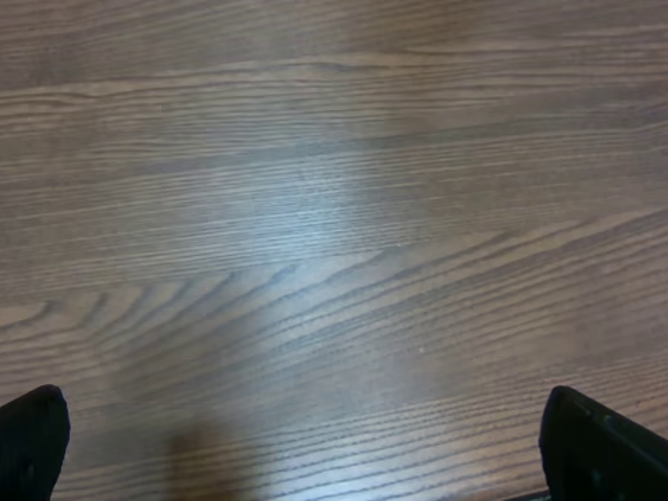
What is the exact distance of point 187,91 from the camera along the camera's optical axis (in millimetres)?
343

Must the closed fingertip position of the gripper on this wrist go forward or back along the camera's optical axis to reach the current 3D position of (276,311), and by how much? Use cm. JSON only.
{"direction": "forward", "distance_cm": 24.6}

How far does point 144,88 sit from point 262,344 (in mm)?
217

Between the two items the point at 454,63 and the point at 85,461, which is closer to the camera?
the point at 85,461

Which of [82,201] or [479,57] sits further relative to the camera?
[479,57]

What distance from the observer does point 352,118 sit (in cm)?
36.6

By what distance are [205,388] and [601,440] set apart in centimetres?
29.5

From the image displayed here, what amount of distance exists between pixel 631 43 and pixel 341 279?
1.105ft

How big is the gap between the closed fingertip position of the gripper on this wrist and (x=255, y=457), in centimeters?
26.7

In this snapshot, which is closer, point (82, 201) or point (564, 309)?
point (82, 201)

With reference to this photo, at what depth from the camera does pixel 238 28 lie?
356mm

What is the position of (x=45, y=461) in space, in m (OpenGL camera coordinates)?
(-0.057, -0.042, -0.084)

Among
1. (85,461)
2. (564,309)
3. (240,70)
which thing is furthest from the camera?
(564,309)

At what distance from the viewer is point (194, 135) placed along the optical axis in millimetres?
341

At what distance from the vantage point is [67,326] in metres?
0.31

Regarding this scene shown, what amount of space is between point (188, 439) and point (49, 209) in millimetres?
198

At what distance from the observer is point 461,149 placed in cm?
38.1

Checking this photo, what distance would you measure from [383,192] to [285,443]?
20.6 cm

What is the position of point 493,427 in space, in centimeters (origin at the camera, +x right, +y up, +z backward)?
(12.5, -14.0, -36.5)

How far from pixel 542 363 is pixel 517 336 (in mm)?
31

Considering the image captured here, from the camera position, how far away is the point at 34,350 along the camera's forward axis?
305mm

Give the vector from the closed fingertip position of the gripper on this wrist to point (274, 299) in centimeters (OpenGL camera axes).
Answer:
(-3.7, -0.4, -24.7)

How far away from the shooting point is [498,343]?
1.221ft

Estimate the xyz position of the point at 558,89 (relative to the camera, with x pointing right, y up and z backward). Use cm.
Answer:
(19.2, 13.8, -40.3)

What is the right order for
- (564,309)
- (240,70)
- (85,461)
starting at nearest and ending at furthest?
(85,461), (240,70), (564,309)

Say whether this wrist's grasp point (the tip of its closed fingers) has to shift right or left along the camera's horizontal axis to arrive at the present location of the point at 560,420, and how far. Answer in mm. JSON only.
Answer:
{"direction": "right", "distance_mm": 51}

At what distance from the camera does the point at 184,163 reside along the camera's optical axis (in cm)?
33.8
